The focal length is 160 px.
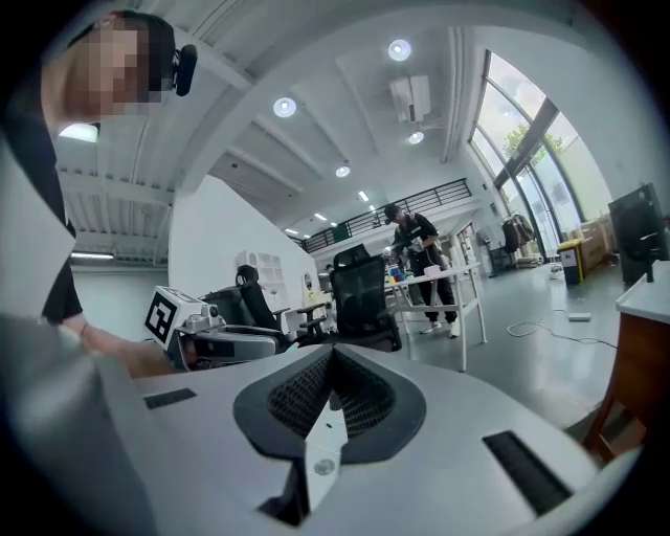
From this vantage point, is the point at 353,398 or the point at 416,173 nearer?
the point at 353,398

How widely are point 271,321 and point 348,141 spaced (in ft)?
21.933

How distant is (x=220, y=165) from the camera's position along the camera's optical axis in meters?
4.429

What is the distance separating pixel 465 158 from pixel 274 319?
7.136 meters

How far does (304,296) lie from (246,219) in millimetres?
2467

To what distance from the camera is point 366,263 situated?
1.276 m

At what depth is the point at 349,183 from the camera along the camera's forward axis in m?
6.776

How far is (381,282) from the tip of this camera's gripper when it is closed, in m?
1.121

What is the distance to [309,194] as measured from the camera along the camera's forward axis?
737.3 centimetres

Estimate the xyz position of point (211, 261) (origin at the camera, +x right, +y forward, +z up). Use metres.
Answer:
(-1.926, 2.133, 0.090)

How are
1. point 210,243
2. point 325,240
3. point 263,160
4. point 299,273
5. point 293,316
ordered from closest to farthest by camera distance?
1. point 210,243
2. point 293,316
3. point 299,273
4. point 263,160
5. point 325,240

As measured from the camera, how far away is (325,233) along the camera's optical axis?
7.399 meters

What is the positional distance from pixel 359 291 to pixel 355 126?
6.097 meters

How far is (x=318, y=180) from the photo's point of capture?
23.712 ft

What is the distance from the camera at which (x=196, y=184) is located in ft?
4.651

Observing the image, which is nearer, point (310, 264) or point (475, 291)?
point (475, 291)

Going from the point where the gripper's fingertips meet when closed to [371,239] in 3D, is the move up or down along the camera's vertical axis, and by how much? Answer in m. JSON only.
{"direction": "up", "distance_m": 1.193}

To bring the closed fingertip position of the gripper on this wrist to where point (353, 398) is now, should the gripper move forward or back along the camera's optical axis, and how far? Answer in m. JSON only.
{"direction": "back", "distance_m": 0.025}

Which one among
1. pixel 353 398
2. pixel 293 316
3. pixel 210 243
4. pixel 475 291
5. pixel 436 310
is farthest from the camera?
pixel 293 316

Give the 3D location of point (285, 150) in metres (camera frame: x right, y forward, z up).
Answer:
(-1.864, 5.104, 4.475)

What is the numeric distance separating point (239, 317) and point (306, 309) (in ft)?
2.369

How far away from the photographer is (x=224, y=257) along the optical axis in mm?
2401

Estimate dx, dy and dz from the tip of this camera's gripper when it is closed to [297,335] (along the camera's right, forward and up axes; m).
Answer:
(-0.332, 1.287, -0.591)

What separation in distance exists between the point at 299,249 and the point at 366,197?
14.336 feet

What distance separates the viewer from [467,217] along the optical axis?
526.5 centimetres

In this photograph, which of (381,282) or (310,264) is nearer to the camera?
(381,282)

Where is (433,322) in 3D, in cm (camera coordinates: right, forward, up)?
(128.7, 177.5, -72.3)
